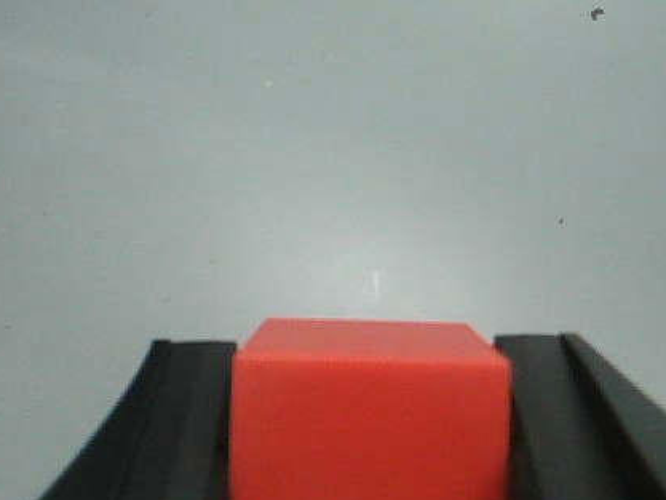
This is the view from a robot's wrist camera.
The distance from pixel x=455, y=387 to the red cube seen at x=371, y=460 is 1.3 cm.
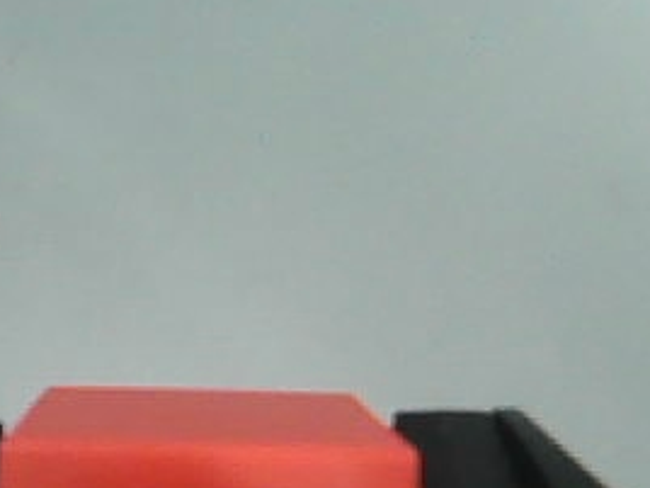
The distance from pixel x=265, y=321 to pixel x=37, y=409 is 102.3 cm.
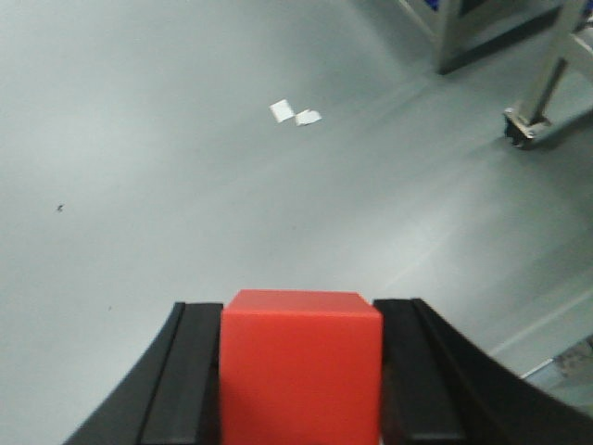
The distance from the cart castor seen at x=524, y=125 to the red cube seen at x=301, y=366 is 114.1 cm.
